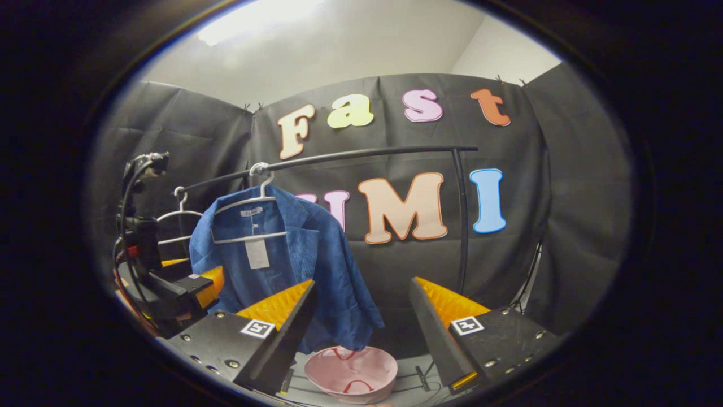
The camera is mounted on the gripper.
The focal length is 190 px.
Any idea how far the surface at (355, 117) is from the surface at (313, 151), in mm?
290 mm.
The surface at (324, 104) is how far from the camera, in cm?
83.2 cm.
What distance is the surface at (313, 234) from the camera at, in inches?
16.4 in.
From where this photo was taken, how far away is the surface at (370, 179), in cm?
78.1 cm.
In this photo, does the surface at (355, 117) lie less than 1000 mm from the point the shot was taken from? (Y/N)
Y.
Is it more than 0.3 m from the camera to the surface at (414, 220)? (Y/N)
Y.
